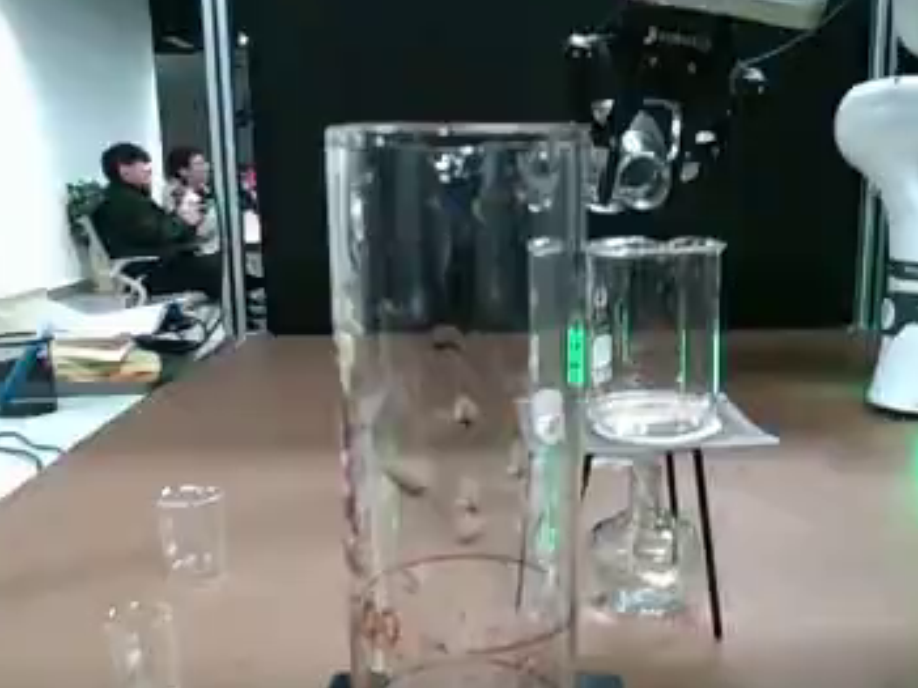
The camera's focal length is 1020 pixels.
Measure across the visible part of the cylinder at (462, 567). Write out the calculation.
Physical size ≈ 2.7 cm
Edge pixels: (349, 567), (574, 567)
Apparent size = 574 - 349 = 225 px
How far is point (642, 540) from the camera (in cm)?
69.3
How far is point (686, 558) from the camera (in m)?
0.708
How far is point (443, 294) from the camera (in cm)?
11.1
